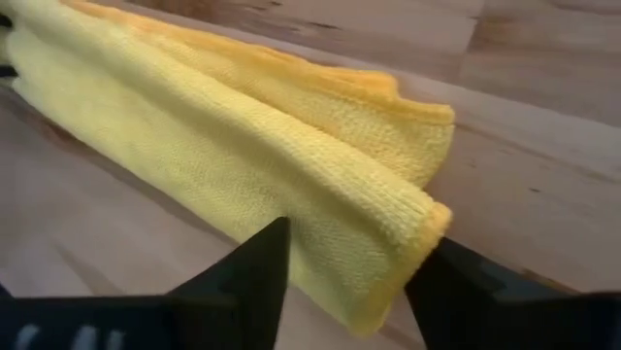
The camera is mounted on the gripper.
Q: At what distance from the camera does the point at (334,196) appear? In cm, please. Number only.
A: 8.9
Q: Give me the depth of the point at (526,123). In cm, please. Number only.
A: 7.8
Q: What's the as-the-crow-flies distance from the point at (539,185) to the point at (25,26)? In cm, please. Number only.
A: 24.3
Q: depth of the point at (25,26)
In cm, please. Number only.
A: 16.6
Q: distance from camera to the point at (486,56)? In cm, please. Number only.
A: 8.0
